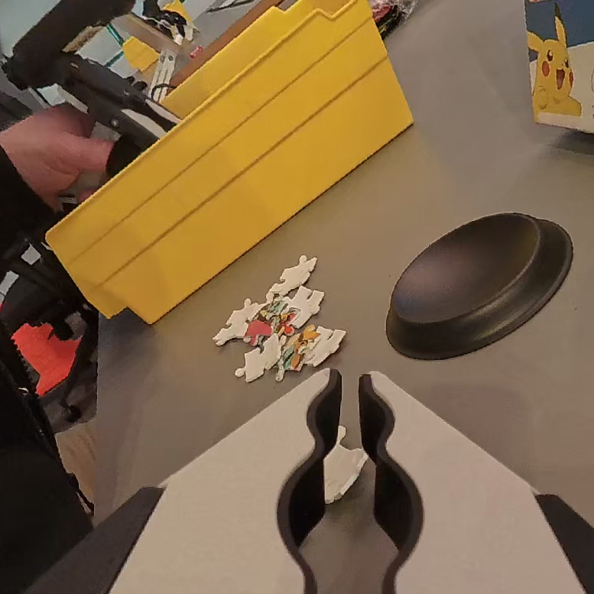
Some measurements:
Measured from the camera, pixel (305, 487) is 9.7 centimeters away.
The black round stand at (478, 282) has a depth from the camera of 26.8 centimeters.
Straight-line distance, pixel (40, 322) to the yellow bin at (248, 147): 233.1 centimeters.
A string stretched from the black round stand at (478, 282) to pixel (263, 180) would measure 26.3 centimeters.
